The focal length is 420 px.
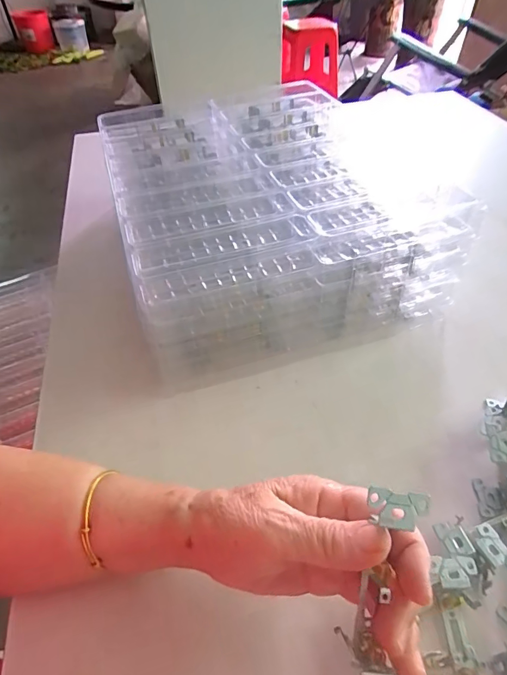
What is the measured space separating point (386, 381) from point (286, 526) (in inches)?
9.77

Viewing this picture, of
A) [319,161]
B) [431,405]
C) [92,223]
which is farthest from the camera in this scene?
[92,223]

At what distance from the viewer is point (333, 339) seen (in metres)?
0.472

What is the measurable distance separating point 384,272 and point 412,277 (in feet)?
0.121

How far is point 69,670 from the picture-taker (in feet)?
0.926

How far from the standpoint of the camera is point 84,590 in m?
0.305

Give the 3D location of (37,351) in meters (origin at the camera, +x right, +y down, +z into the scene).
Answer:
(-0.413, 0.028, 0.801)

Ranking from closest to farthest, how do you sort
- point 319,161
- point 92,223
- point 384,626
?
point 384,626, point 319,161, point 92,223

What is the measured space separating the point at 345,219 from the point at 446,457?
10.11 inches

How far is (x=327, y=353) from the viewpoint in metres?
0.468

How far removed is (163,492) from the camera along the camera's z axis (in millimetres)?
286

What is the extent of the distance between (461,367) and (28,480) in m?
0.422

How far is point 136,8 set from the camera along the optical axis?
7.174 feet

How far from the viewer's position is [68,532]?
280 millimetres

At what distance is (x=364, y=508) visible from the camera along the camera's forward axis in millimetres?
234

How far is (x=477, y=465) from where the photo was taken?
36.8cm

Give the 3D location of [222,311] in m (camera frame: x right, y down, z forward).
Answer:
(-0.029, -0.025, 0.392)

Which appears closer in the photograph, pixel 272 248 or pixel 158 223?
pixel 272 248

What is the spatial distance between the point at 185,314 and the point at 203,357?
0.061 m

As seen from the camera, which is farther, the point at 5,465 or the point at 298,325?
the point at 298,325

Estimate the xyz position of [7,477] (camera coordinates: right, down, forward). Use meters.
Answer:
(-0.175, 0.100, 0.298)

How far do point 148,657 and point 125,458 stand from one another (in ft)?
0.493

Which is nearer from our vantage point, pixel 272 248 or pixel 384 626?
pixel 384 626
